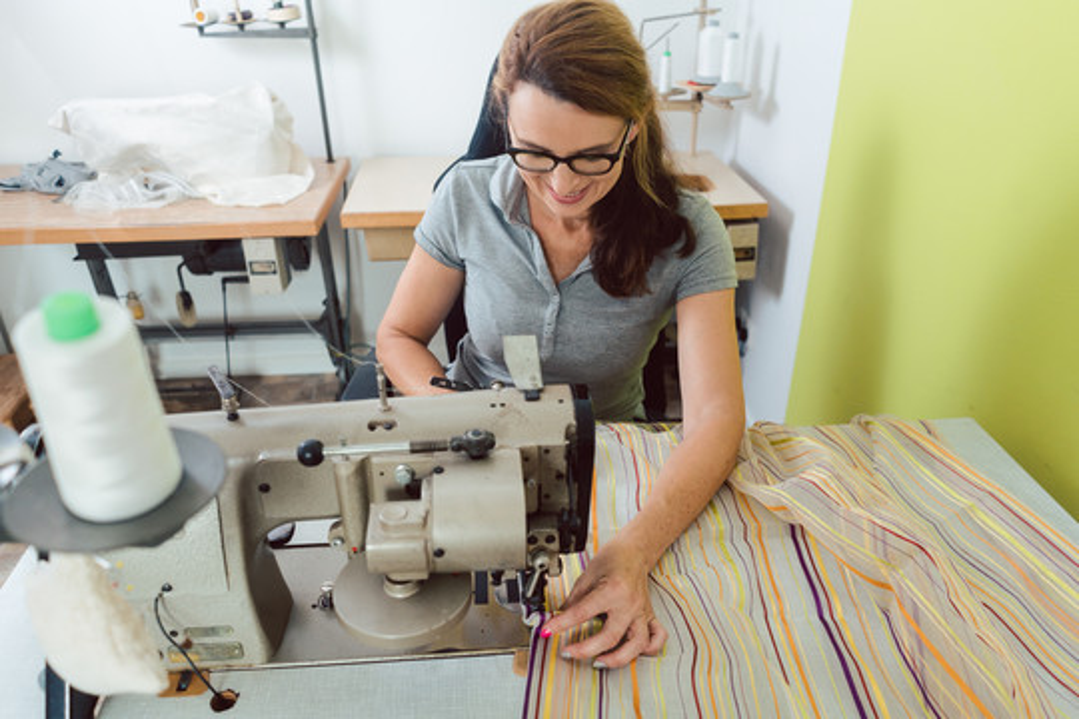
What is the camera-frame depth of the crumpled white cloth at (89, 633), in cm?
52.2
